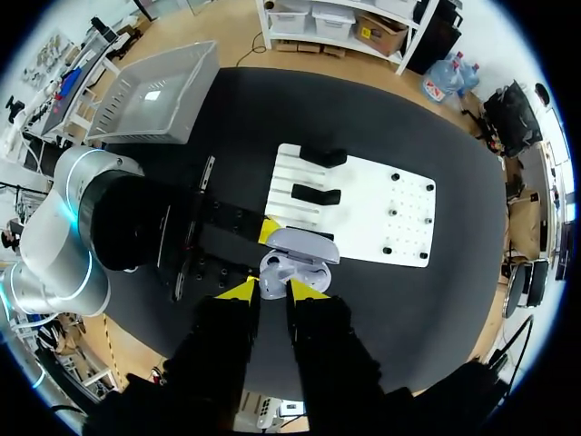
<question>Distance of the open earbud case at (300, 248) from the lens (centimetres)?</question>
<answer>The open earbud case at (300, 248) sits about 11.5 centimetres away.</answer>
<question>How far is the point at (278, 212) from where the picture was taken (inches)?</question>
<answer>Close to 11.2 inches.</answer>
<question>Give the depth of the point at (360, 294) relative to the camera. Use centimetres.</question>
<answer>Depth: 26.8 centimetres.</answer>
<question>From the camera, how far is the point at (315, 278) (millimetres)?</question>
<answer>Estimated at 120 millimetres.</answer>
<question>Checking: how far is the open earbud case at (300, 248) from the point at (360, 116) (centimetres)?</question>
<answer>About 30.1 centimetres apart.</answer>
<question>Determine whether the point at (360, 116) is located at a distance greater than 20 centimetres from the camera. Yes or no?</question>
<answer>Yes.</answer>
